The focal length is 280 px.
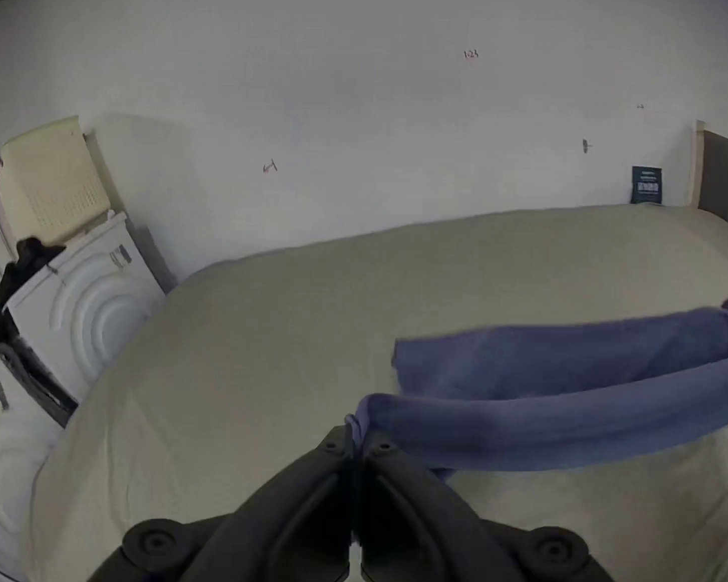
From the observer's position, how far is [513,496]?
18.5 cm

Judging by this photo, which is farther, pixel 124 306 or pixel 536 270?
pixel 124 306

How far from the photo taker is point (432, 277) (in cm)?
52.6

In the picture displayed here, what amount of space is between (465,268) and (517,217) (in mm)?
318

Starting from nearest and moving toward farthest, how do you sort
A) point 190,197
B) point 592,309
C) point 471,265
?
point 592,309 < point 471,265 < point 190,197

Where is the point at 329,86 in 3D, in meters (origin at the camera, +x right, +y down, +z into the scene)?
(-0.091, -0.563, 0.648)

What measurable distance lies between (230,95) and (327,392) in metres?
0.862

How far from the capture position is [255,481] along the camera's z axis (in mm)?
257

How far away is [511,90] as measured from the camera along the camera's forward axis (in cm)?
59.2

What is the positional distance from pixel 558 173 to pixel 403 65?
1.801ft

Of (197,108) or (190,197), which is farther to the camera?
(190,197)

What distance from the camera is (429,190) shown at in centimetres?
79.0

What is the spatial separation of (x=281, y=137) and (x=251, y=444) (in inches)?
30.86

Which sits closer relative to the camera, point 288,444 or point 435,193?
point 288,444

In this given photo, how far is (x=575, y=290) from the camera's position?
0.389 meters

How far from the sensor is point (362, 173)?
0.782 metres

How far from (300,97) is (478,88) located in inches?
19.17

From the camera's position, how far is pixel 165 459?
29.7 cm

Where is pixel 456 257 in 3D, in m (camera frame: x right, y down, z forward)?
(0.193, -0.071, 0.573)

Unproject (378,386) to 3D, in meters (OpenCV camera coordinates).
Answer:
(0.018, 0.119, 0.339)

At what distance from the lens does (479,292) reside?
45.4 cm

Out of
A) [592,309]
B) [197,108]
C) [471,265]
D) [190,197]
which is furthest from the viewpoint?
[190,197]

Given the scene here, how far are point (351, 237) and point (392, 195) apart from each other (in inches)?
6.87
